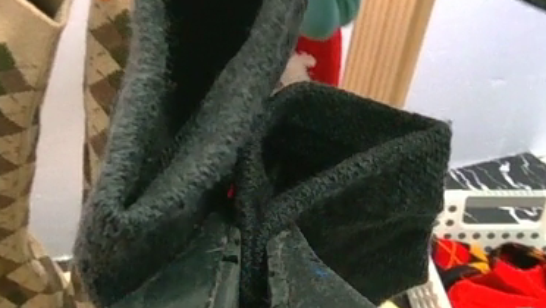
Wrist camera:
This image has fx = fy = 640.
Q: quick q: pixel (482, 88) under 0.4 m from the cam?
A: No.
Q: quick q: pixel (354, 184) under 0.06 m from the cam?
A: No.
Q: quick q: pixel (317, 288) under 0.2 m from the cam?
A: Yes.
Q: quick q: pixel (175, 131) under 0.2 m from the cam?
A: Yes.
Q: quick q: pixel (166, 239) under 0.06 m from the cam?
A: No.
